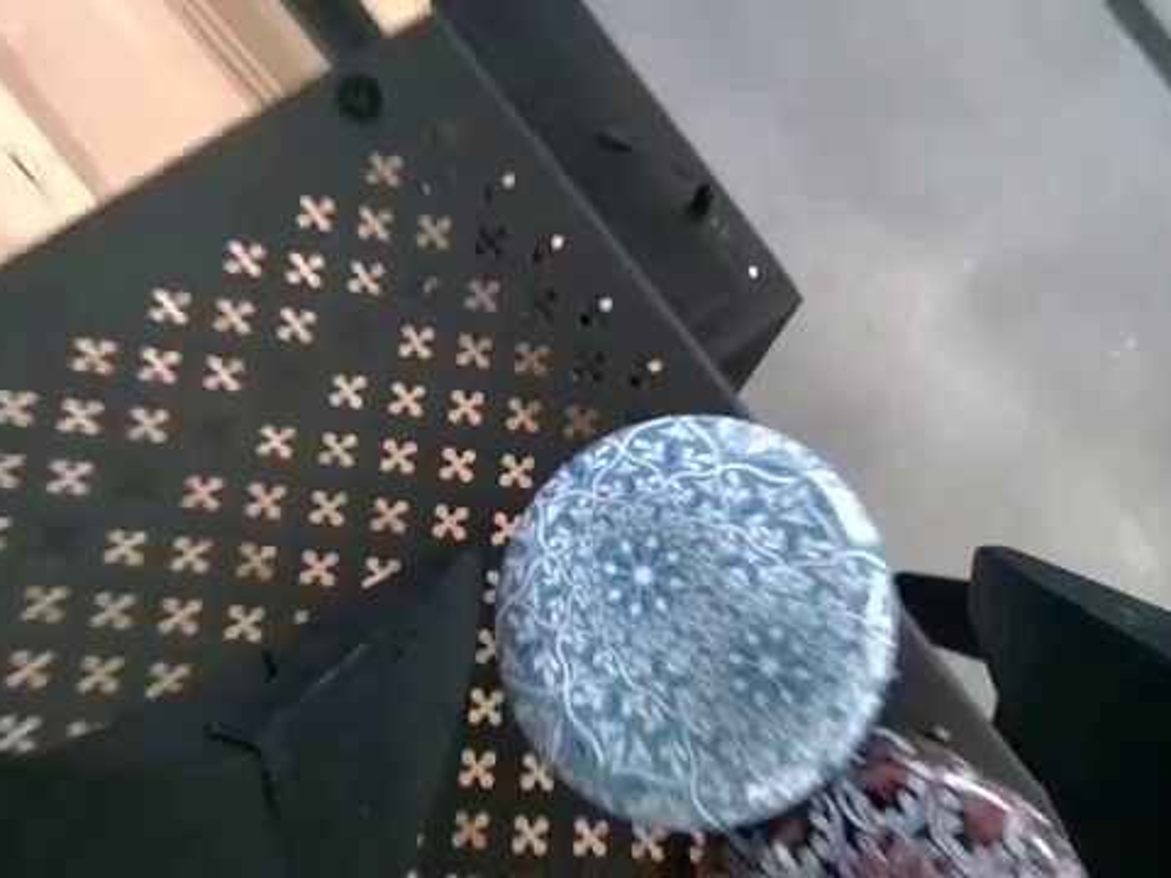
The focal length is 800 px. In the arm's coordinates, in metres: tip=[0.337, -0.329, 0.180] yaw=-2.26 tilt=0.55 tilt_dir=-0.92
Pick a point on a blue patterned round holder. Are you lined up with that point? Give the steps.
Blue patterned round holder: pixel (696, 613)
Where the gripper would land: (725, 577)
Offset right in the picture ≈ -0.004 m
Offset up in the picture ≈ -0.006 m
Picture right, in the arm's axes = (cos(yaw), sin(yaw)) = (cos(-2.26), sin(-2.26)) = (-0.636, -0.772)
Picture up, in the arm's axes = (-sin(yaw), cos(yaw)) = (0.772, -0.636)
Move = offset right × picture right + offset up × picture up = -0.004 × (-0.636, -0.772) + (-0.006) × (0.772, -0.636) = (-0.002, 0.007) m
Target = tip + move = (0.337, -0.329) + (-0.002, 0.007) = (0.335, -0.322) m
Length of the move = √((-0.002)² + 0.007²) = 0.007 m
Lined up (within 0.02 m)? 0.007 < 0.02, so yes
